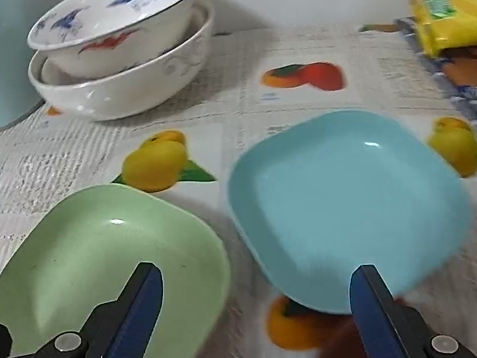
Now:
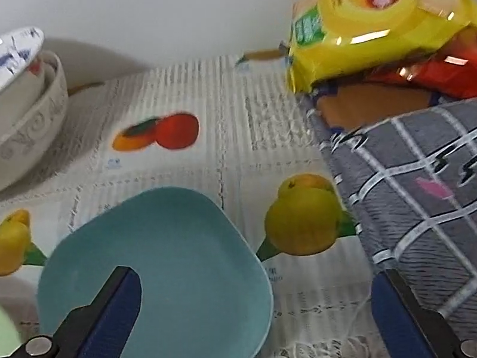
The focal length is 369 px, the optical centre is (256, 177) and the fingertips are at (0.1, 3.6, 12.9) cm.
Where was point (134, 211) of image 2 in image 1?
[319, 127]
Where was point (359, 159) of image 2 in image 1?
out of view
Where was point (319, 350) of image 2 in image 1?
out of view
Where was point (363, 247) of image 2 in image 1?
out of view
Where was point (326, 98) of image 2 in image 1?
[450, 64]
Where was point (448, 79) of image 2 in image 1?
out of view
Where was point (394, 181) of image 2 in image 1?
out of view
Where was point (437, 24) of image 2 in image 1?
out of view
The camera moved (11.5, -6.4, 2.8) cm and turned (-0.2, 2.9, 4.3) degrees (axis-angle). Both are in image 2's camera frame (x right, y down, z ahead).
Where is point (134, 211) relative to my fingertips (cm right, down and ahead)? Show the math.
Same point in image 1: (319, 127)
Lens distortion: small
With the camera's turn undone = (319, 127) rotated by (0.2, -2.9, -4.3) degrees = (296, 122)
Disparity in x = 296 - 134 = 162 px
Pixels from centre = 296 - 256 = 40 px
Depth = (focal length · move right - pixels from centre · move ahead) / disparity = (369 · 11.5 - 40 · 2.8) / 162 = (4243.5 - 112) / 162 = 4131.5 / 162 = 25.5 cm
Right of the camera ≈ -8.8 cm
Down from the camera ≈ 2.4 cm
From the fingertips = (right, down, depth) - fingertips = (-8.8, 2.4, 25.5) - (0.1, 3.6, 12.9) = (-8.9, -1.2, 12.6) cm
Between the fingers? no
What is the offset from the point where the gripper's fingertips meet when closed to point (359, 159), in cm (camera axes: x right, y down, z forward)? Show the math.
Same point in image 1: out of view, so can't triangulate
Depth ≈ 22.5 cm
Right of the camera ≈ 6.5 cm
Down from the camera ≈ -1.1 cm
From the fingertips = (right, down, depth) - fingertips = (6.5, -1.1, 22.5) - (0.1, 3.6, 12.9) = (6.4, -4.7, 9.6) cm
Between the fingers? no
